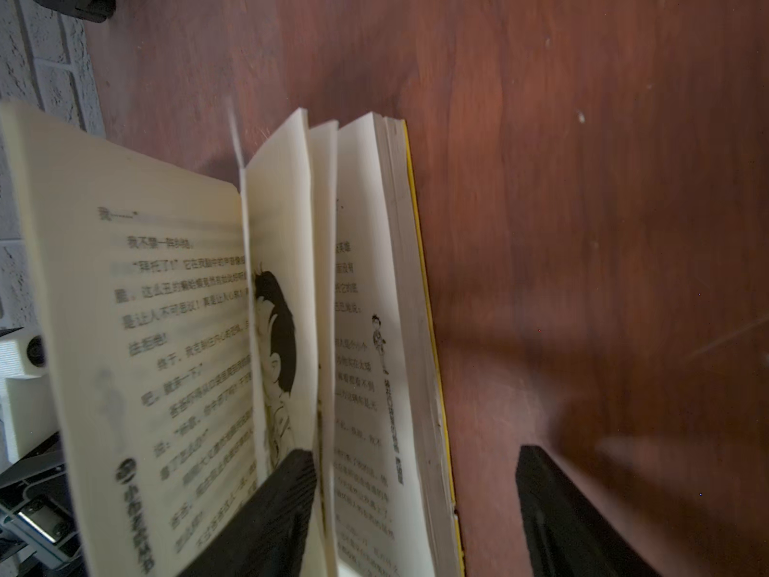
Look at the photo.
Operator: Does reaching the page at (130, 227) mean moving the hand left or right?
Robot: left
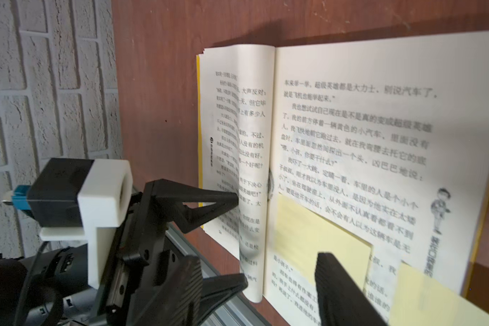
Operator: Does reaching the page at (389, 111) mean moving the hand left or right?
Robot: right
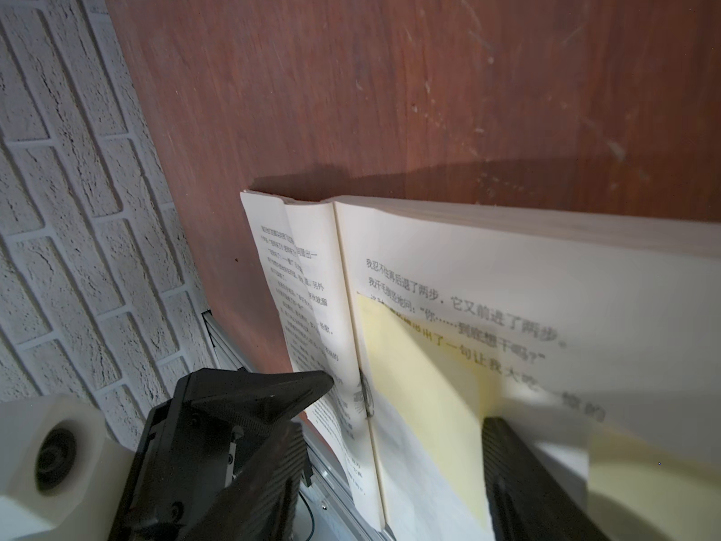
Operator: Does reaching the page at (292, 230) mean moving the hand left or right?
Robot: left
